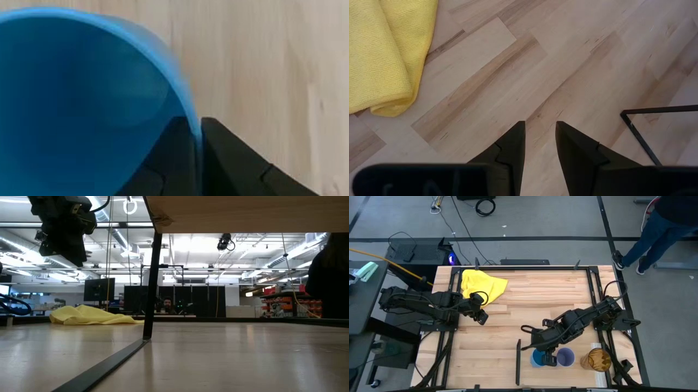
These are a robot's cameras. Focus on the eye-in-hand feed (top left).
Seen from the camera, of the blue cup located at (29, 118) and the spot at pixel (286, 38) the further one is the spot at pixel (286, 38).
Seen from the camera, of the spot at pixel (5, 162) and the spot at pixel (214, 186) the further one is the spot at pixel (5, 162).
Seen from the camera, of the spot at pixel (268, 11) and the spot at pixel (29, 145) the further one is the spot at pixel (268, 11).
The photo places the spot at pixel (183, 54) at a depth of 223 millimeters.
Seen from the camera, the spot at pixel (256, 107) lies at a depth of 218 millimeters.
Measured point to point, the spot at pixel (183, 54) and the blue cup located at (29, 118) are 104 millimeters apart.
